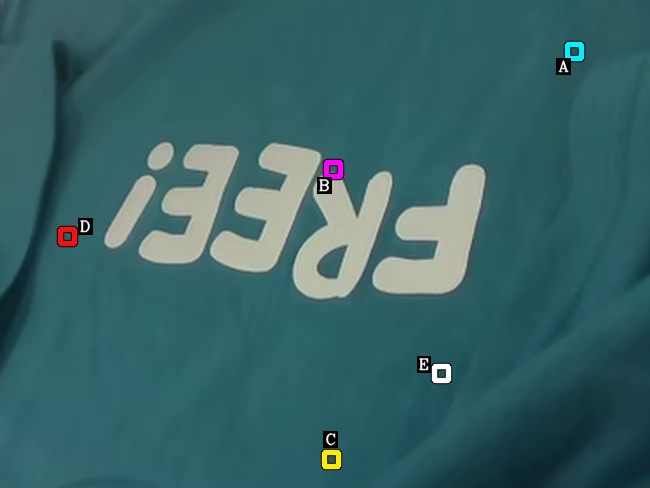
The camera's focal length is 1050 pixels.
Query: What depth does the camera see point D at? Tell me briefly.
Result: Looks like 46.8 centimeters.
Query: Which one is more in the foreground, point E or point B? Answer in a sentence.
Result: Point E is the nearer one.
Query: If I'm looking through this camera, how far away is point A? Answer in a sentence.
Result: Its depth is about 36.2 centimeters.
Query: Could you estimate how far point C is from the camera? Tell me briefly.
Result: Depth: 34.2 centimeters.
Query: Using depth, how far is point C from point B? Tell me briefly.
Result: About 11.4 centimeters.
